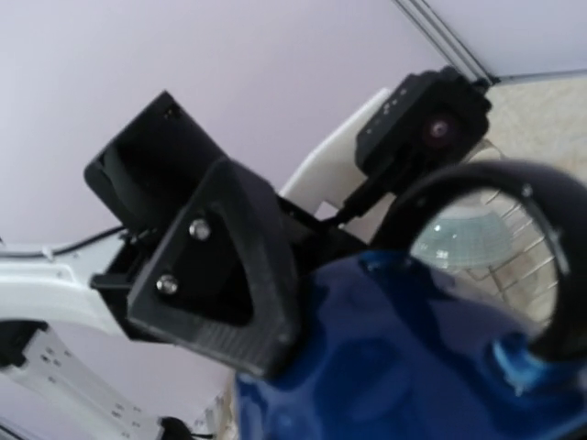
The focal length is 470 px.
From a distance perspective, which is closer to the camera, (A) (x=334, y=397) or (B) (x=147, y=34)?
(A) (x=334, y=397)

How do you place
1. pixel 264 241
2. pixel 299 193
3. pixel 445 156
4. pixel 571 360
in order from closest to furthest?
pixel 571 360 → pixel 264 241 → pixel 445 156 → pixel 299 193

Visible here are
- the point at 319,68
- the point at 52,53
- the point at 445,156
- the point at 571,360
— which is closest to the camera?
the point at 571,360

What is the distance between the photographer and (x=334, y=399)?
83 millimetres

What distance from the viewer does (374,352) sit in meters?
0.085

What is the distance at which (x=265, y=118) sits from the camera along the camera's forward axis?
74.3 cm

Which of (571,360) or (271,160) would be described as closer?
(571,360)

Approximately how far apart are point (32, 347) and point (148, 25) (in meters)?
0.496

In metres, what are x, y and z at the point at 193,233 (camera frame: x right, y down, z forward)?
(-0.030, 0.004, 0.146)

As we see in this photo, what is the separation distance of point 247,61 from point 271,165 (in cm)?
17.1

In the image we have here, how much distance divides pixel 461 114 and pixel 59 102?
0.656 meters

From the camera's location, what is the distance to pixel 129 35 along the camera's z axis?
0.667m

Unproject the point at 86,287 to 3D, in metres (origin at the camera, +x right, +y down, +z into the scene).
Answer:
(-0.135, 0.045, 0.297)

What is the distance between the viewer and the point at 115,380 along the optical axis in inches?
30.25

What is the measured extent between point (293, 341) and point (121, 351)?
74.6 centimetres

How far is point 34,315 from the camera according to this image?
344mm

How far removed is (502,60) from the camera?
0.736 meters

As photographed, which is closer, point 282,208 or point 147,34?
point 282,208

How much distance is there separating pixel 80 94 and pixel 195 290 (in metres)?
0.626

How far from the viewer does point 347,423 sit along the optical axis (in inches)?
3.09

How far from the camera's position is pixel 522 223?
49.5 centimetres

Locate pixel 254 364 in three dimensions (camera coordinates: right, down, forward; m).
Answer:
(-0.008, 0.032, 0.102)

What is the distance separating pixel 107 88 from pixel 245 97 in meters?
0.215
